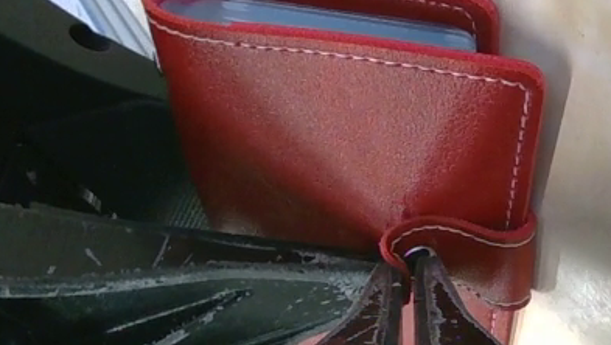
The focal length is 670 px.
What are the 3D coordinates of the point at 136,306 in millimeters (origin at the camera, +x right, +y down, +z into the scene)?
(-34, 28, 148)

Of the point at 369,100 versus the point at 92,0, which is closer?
the point at 369,100

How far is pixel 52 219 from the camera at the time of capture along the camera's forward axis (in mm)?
133

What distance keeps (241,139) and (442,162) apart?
0.042m

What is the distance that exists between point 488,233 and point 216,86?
6.1 cm

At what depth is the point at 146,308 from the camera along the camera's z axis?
0.489 feet

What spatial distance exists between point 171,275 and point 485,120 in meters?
0.067

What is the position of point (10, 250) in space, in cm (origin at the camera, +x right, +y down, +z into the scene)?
(-5.0, 1.4, 12.6)

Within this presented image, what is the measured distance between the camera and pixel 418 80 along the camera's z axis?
11.7 centimetres

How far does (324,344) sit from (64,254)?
5.8cm

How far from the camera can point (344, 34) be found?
4.72 inches

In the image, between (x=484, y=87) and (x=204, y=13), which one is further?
(x=204, y=13)

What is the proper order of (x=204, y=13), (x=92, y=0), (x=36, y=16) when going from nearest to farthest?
(x=204, y=13) → (x=36, y=16) → (x=92, y=0)

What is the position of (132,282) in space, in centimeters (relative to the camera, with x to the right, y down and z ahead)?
(-3.1, 2.0, 13.3)

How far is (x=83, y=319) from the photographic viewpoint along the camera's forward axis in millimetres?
149

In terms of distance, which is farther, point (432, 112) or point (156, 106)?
point (156, 106)

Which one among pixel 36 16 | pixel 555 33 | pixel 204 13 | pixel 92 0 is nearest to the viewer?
pixel 555 33

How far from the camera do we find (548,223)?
0.423 ft

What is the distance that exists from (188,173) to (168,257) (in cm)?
3.1

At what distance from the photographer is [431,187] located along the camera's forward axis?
0.132 metres

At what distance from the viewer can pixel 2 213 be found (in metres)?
0.129

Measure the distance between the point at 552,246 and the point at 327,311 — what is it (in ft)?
0.177

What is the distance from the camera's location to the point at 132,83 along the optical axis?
16.3 centimetres
